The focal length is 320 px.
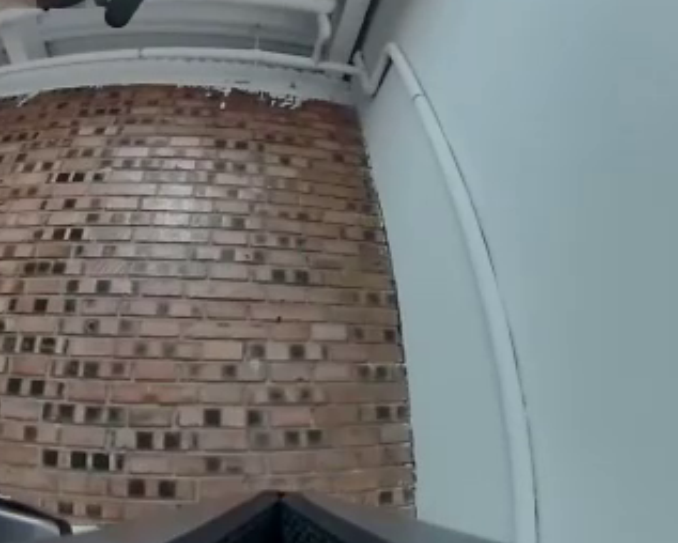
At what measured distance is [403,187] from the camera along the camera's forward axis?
3.563 ft

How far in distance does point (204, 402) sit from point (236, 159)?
85.2 centimetres

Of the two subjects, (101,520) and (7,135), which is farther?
(7,135)

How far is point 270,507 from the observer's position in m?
0.087

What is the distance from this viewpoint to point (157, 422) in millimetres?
659

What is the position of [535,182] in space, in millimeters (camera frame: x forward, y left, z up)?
(591, -373, 176)

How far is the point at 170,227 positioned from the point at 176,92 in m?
0.732

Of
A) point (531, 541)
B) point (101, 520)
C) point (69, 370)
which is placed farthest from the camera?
point (69, 370)

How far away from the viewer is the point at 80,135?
996 millimetres

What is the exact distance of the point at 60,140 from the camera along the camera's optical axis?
37.91 inches

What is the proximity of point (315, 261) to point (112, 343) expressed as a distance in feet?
2.118

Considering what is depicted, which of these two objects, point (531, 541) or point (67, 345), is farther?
point (67, 345)

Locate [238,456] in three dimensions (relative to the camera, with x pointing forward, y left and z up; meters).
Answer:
(0.688, 0.242, -0.457)

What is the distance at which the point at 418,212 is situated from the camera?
0.991 metres

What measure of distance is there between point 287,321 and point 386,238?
0.486m

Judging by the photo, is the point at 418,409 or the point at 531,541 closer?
the point at 531,541

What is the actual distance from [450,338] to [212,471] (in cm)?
68.0

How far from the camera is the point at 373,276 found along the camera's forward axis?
107.5 centimetres

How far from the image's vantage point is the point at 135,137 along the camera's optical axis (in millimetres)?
1058

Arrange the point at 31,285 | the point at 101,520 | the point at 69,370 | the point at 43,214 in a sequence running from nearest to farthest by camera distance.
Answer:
the point at 101,520 → the point at 69,370 → the point at 31,285 → the point at 43,214

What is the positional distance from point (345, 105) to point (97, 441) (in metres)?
1.628

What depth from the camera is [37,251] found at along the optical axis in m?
0.748

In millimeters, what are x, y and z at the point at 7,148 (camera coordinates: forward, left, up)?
(878, 1255, 566)
